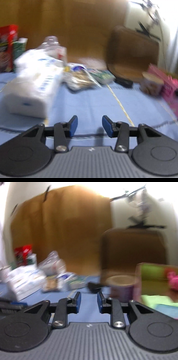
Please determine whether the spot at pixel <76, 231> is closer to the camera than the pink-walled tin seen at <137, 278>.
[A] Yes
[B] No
B
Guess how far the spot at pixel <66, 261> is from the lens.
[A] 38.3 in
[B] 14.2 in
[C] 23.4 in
C
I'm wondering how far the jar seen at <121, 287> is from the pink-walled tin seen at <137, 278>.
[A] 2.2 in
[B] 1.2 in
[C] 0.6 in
A
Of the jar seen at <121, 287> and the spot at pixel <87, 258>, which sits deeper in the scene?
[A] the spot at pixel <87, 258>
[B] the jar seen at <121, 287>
A
